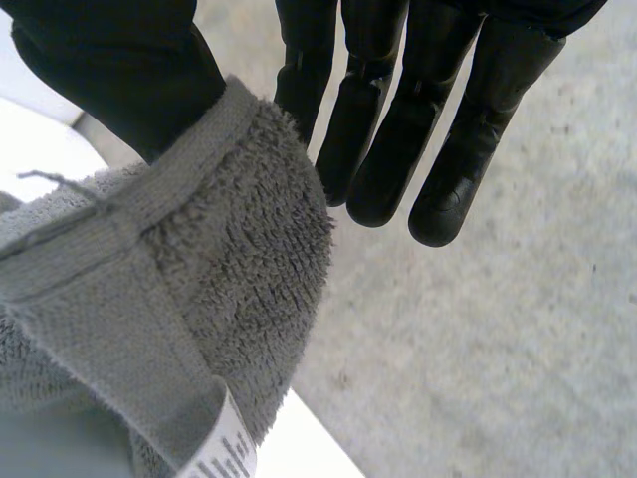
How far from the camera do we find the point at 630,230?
52.1 cm

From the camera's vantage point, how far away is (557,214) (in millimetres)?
550

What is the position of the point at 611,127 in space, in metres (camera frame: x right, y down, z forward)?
(0.414, -0.151, 0.542)

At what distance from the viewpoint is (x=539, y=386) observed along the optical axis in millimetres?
531

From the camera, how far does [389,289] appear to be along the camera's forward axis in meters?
0.61

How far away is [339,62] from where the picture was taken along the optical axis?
26.69 inches

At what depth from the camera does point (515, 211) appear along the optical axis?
568mm

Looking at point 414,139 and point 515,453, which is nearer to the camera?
point 414,139

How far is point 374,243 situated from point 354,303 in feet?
0.33

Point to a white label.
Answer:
[224, 448]

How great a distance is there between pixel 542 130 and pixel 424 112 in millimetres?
543

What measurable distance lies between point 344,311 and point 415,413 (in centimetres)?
18.2

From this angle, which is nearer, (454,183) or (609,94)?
(454,183)

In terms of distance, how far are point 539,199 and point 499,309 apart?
16.8cm

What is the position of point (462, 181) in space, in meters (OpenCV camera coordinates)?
(0.044, -0.016, 0.117)

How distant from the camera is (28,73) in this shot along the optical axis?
28.46 inches

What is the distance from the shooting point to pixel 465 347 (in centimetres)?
56.6
